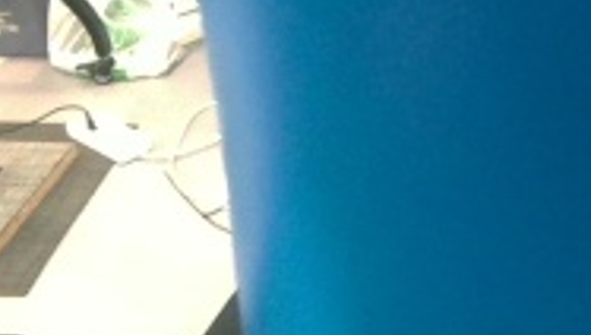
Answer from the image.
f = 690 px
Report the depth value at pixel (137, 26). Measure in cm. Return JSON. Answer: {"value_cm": 258.6}
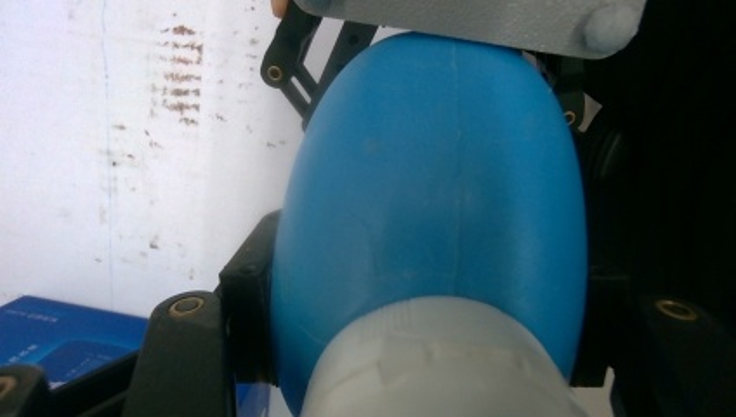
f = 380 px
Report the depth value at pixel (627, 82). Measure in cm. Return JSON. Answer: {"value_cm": 43.0}
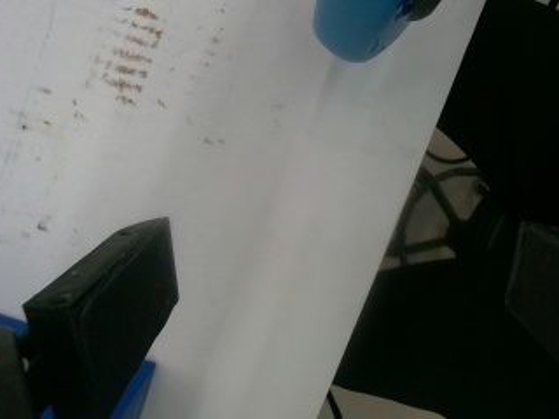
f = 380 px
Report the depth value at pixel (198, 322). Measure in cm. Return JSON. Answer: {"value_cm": 33.7}
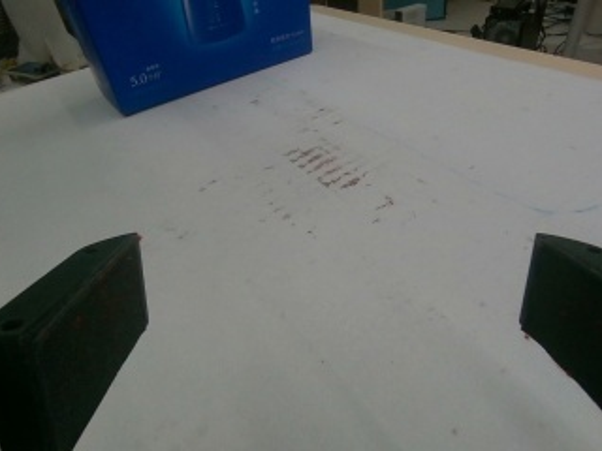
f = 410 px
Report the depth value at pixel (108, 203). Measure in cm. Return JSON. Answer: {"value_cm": 28.3}
